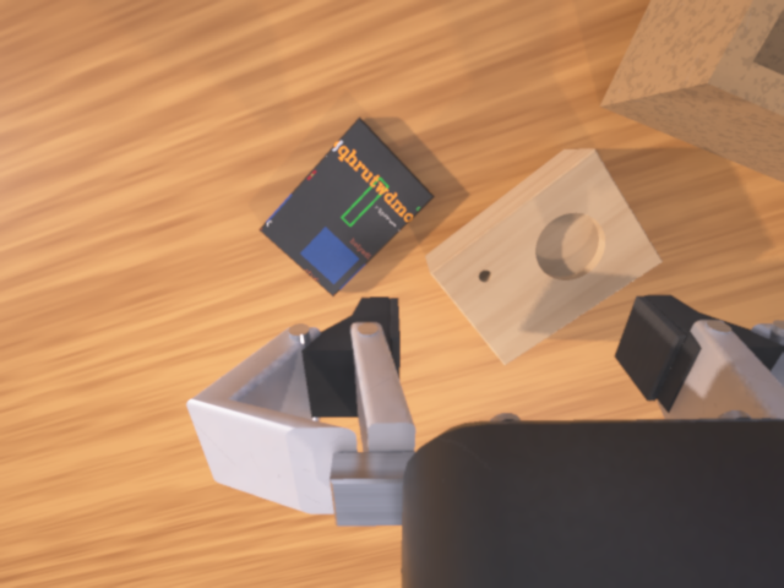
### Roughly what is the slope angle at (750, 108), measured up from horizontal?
89 deg

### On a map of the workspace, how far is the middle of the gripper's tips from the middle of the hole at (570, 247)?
2.9 centimeters

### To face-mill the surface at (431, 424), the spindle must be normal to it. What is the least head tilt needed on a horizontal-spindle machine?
90 deg

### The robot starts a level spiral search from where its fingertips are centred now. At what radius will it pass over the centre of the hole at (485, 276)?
0.9 centimeters

